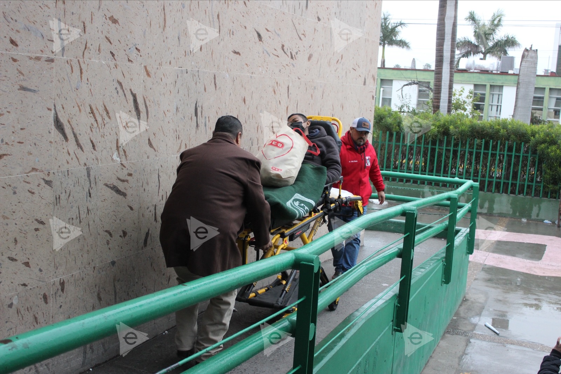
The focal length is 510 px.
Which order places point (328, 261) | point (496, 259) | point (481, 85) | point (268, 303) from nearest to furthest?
point (268, 303), point (328, 261), point (496, 259), point (481, 85)

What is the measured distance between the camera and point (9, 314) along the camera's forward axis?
292 centimetres

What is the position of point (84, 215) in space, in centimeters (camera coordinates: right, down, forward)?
(-130, 19, 340)

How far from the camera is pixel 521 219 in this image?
43.3ft

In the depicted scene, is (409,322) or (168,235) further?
(409,322)

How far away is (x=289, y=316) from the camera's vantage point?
2186 mm

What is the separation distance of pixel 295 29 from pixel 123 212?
10.1 feet

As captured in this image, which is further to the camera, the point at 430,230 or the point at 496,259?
the point at 496,259

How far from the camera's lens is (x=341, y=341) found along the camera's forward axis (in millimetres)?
2795

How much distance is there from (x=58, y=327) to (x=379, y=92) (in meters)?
38.9

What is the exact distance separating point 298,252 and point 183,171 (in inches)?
60.0

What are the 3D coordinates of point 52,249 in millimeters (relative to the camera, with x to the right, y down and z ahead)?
(-1409, 388, 3166)

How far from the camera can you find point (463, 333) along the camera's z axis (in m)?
6.37

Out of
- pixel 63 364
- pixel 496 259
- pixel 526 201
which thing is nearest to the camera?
pixel 63 364

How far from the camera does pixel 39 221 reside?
307 cm

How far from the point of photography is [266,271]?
6.11ft

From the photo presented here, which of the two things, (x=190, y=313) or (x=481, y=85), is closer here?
(x=190, y=313)

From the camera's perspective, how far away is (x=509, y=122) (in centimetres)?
1348

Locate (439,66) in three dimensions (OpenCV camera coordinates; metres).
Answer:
(5.87, -4.44, 18.86)

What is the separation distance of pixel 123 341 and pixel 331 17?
4577mm

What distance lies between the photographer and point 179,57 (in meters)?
4.08

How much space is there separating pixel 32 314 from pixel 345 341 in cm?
186

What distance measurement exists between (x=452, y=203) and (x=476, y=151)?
358 inches
